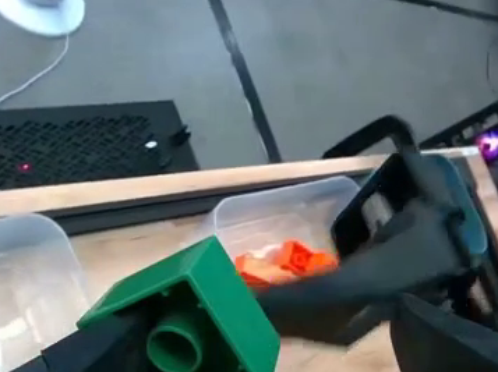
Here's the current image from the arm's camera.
1. How far should you strafe to line up with the green block at 201,349? [mm] Roughly is fine.
Left by 16 millimetres
